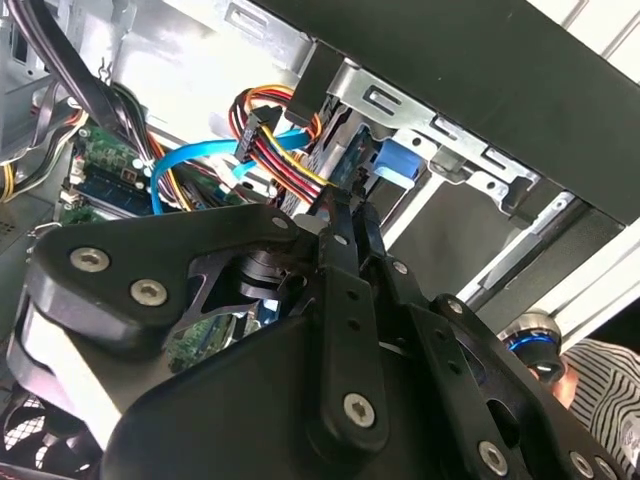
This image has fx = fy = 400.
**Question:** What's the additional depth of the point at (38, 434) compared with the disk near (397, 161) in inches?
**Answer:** About 6.8 in further away.

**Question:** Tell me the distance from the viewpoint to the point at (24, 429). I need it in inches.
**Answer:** Estimated at 12.6 in.

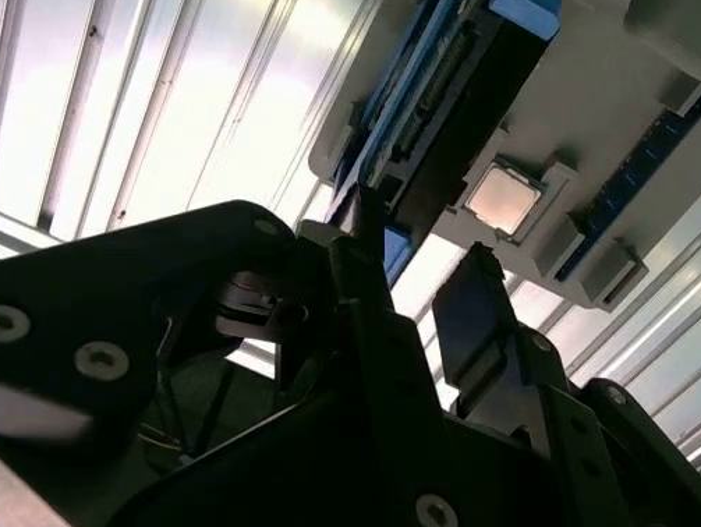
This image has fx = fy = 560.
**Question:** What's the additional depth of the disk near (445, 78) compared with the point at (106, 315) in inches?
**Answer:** About 2.8 in further away.

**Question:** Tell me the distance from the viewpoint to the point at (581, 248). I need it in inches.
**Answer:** Estimated at 12.0 in.

